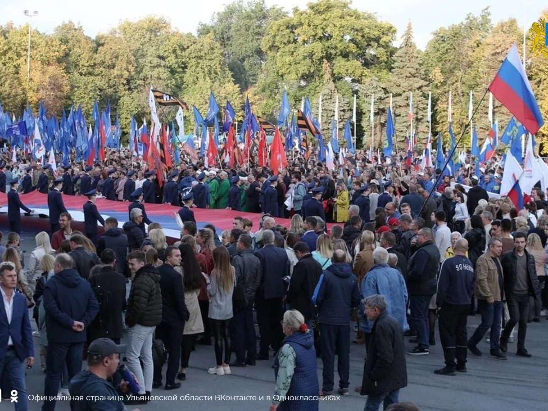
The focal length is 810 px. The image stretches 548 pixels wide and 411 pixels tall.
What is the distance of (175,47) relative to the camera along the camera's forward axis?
7647 centimetres

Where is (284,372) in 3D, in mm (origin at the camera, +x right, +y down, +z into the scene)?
(89, 1438, 6960)

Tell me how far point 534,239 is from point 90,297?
7501mm

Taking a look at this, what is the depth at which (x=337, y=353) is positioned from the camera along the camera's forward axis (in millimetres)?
9801

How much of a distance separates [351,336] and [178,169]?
1620 centimetres

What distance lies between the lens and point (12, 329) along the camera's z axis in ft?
25.4

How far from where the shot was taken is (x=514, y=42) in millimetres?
16330

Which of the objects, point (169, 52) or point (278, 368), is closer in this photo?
point (278, 368)

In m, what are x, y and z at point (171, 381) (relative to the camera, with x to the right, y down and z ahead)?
(-1.19, 2.05, 9.43)

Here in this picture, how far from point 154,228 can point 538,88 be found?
43693 millimetres

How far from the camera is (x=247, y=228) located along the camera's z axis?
1279cm

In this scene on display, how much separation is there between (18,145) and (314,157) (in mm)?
17714

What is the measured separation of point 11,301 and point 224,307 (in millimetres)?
2909

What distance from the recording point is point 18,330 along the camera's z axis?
780 centimetres

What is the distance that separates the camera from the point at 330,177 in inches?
948

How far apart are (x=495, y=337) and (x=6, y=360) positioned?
6.49 meters

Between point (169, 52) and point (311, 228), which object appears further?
point (169, 52)

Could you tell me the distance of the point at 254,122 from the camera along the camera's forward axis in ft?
108

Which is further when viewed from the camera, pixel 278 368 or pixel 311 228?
pixel 311 228

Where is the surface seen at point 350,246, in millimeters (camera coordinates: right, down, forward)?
(1224, 662, 12943)

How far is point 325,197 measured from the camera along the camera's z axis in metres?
21.3

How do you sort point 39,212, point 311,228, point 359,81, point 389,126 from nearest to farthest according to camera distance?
point 311,228, point 39,212, point 389,126, point 359,81

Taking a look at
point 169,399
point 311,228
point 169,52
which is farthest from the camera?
point 169,52
